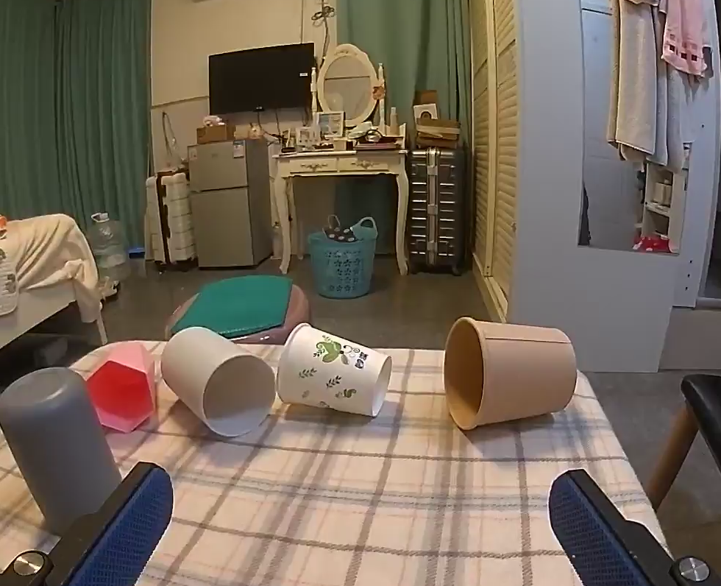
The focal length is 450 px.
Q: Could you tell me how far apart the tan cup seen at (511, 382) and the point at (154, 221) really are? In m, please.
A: 2.98m
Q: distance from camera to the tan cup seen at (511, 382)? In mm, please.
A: 320mm
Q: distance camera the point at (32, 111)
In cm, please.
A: 274cm
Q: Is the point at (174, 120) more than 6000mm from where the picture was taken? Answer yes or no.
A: no
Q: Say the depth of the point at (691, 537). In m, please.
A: 0.71m
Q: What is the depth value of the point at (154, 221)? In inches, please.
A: 112in
